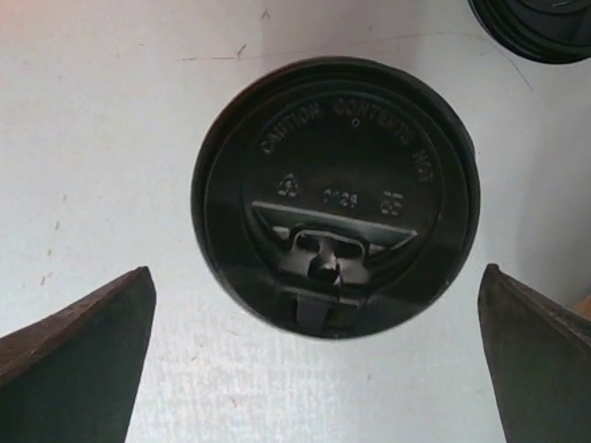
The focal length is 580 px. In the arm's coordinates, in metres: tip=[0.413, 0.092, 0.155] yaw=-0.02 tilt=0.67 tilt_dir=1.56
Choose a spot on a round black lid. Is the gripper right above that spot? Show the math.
Round black lid: at (337, 193)
Going straight down, the gripper lands at: (315, 253)
Gap right in the image ~ 0.007 m
Gap up in the image ~ 0.019 m
Image right, in the arm's axes = (cos(yaw), sin(yaw)) = (cos(-0.02), sin(-0.02)) = (1.000, -0.020)
Image up, in the arm's axes = (-sin(yaw), cos(yaw)) = (0.020, 1.000)
Move = gap right * image right + gap up * image up = 0.007 * (1.000, -0.020) + 0.019 * (0.020, 1.000) = (0.007, 0.019) m
Target = tip + move = (0.413, 0.092) + (0.007, 0.019) = (0.420, 0.111) m
Distance to move = sqrt(0.007**2 + 0.019**2) = 0.02025 m
Lined up (within 0.02 m)? 0.02025 >= 0.02, so no
